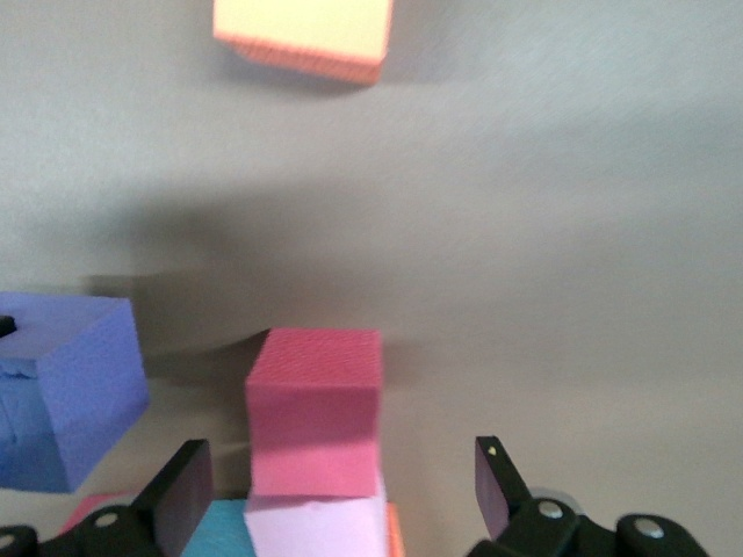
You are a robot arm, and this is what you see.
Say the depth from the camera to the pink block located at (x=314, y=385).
That's 188 millimeters.

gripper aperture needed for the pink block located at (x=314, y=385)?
Maybe 55 millimeters.

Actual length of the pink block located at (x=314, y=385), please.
80 millimeters end to end.

